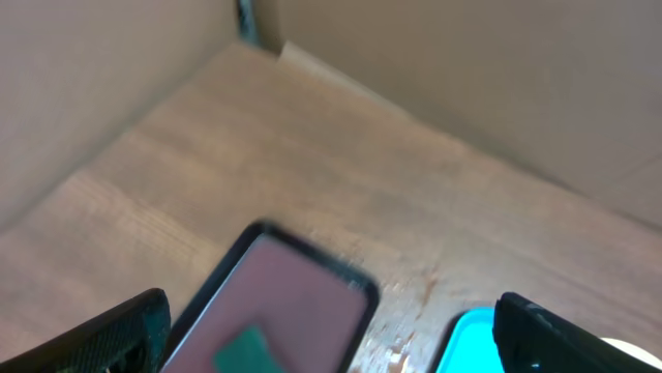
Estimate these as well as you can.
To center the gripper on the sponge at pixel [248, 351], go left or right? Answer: left
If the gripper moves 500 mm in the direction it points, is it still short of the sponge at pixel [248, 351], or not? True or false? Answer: false
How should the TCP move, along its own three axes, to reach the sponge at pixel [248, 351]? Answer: 95 mm left; 263 mm down; 189 mm forward
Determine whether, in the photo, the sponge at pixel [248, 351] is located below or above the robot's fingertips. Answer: below
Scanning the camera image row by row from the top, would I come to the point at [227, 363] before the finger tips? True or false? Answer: false
